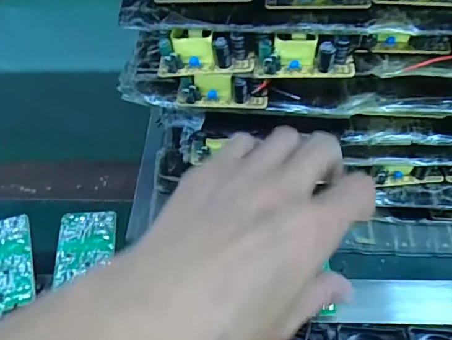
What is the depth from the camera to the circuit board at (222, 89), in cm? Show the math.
Edge pixels: (177, 90), (268, 93)
Actual size across the view ≈ 6.2 cm
Size in pixels = √((268 - 177)² + (93 - 90)²) = 91 px
Focal length ≈ 430 px
Depth = focal length × actual size / size in pixels = 430 × 6.2 / 91 = 29.3 cm
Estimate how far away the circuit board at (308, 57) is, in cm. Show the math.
Edge pixels: (256, 59), (353, 59)
Actual size across the view ≈ 6.2 cm
Size in pixels = 353 - 256 = 97 px
Depth = focal length × actual size / size in pixels = 430 × 6.2 / 97 = 27.5 cm
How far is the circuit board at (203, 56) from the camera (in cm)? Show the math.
Edge pixels: (159, 60), (254, 55)
Actual size across the view ≈ 6.2 cm
Size in pixels = √((254 - 159)² + (60 - 55)²) = 95 px
Depth = focal length × actual size / size in pixels = 430 × 6.2 / 95 = 28.1 cm
